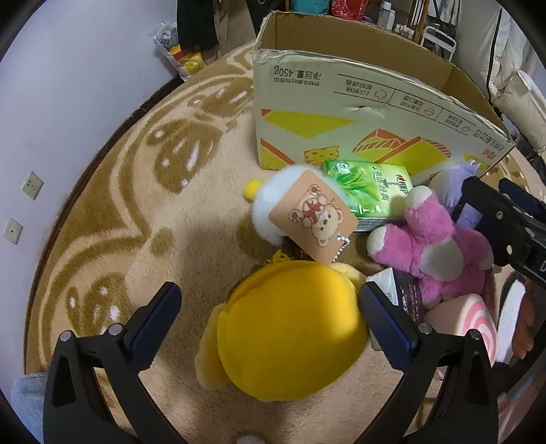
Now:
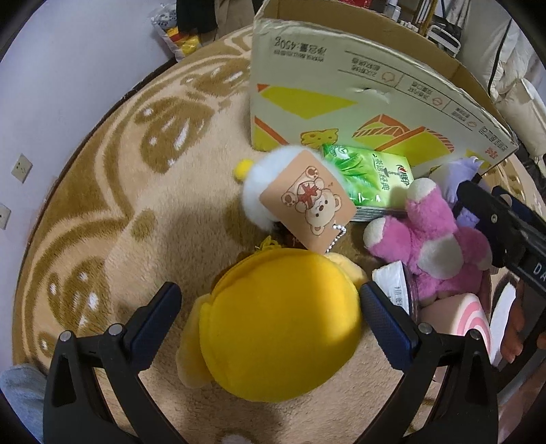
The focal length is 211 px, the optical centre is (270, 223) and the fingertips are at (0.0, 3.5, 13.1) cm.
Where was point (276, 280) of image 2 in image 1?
[287, 288]
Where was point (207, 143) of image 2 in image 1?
[218, 164]
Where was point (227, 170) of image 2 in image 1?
[237, 189]
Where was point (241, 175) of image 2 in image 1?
[250, 195]
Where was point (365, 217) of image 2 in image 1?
[368, 227]
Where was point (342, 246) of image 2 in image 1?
[348, 255]
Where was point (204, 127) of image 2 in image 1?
[214, 148]
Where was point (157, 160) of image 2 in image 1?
[171, 181]
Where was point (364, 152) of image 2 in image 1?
[365, 165]
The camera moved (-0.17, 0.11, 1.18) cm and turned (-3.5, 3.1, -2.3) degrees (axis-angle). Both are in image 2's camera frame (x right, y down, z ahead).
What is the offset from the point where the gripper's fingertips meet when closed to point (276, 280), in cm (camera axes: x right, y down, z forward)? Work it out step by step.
In image 1: (287, 288)
Lens distortion: small
With the camera's turn undone = (287, 288) rotated by (3.5, -3.1, 2.3) degrees = (273, 274)
Disparity in y = 274 - 280 = -6 px, too small to triangulate
Depth ≈ 9.2 cm
Right of the camera = (x - centre x) * depth / focal length = (276 - 270) * 9.2 / 211 = 0.3 cm
Down from the camera = (y - centre y) * depth / focal length = (280 - 223) * 9.2 / 211 = 2.5 cm
From the fingertips = (right, down, depth) - fingertips = (0.3, 2.5, 9.2) - (0.0, 3.5, 13.1) = (0.3, -1.0, -3.9) cm
Between the fingers? no
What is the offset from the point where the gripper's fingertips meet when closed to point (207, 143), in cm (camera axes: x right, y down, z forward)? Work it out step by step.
In image 1: (218, 164)
Lens distortion: small
With the camera's turn undone = (218, 164) rotated by (3.5, -3.1, 2.3) degrees = (207, 146)
Disparity in y = 146 - 143 = 3 px, too small to triangulate
Depth ≈ 16.2 cm
Right of the camera ≈ -5.2 cm
Down from the camera ≈ -6.6 cm
From the fingertips = (right, down, depth) - fingertips = (-5.2, -6.6, 16.2) - (0.0, 3.5, 13.1) = (-5.2, -10.1, 3.1) cm
Between the fingers? no
